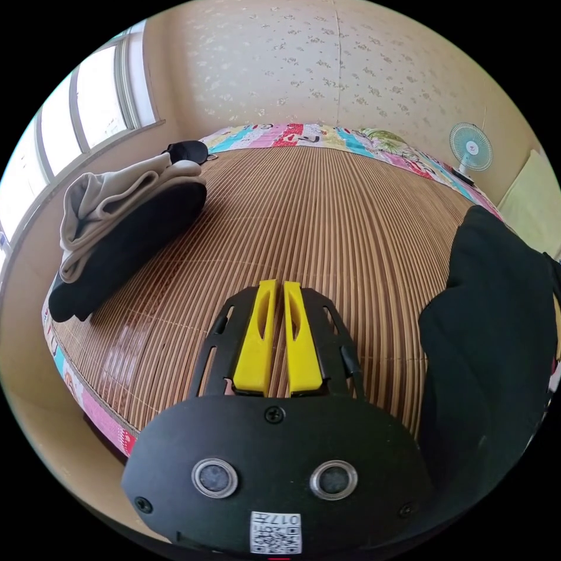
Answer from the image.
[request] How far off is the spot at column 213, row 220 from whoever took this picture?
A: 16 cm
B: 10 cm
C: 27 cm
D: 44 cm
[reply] C
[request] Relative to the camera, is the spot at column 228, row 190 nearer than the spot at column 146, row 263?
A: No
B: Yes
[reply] A
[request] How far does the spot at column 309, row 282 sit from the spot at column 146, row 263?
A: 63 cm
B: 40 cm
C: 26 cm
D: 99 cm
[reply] C
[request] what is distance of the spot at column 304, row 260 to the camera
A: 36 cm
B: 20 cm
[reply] B
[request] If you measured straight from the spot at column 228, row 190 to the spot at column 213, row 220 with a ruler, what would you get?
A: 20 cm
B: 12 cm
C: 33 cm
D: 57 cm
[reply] B
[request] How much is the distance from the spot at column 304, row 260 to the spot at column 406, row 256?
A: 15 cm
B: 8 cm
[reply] A
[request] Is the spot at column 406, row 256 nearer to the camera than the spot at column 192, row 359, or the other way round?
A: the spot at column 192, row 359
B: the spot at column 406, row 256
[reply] A
